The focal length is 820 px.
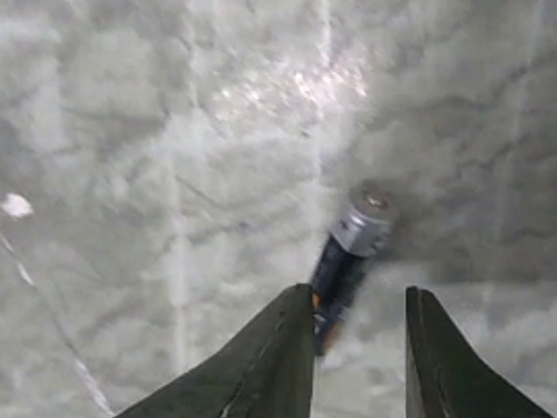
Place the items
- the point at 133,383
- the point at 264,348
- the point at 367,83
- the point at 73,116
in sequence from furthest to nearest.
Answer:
the point at 133,383
the point at 73,116
the point at 367,83
the point at 264,348

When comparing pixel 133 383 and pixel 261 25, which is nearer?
pixel 261 25

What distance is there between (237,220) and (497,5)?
6.7cm

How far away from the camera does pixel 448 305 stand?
15.9 centimetres

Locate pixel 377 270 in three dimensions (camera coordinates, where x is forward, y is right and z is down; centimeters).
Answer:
(16.0, 2.0, 1.2)

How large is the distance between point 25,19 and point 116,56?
18 millimetres

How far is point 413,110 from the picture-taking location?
13.9cm

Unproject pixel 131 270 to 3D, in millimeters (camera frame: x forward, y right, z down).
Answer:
(179, -31, 13)

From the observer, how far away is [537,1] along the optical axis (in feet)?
0.403

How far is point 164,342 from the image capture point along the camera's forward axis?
0.619 feet

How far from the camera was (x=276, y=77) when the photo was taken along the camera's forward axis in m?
0.144

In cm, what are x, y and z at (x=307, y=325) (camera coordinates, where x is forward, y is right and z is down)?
(14.3, 0.5, 2.0)

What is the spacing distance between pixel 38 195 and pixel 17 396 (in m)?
0.065

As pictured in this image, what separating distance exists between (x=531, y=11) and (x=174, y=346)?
109 mm

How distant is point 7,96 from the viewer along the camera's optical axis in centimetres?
16.5

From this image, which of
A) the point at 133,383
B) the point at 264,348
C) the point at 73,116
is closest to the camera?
the point at 264,348

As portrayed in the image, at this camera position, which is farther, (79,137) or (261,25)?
(79,137)

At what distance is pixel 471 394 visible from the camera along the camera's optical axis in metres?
0.090

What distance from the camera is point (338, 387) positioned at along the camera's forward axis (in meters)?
0.180

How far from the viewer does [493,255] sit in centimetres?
15.0

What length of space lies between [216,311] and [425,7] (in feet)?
0.270

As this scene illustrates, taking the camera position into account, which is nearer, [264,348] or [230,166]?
[264,348]

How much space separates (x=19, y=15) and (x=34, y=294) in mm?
67
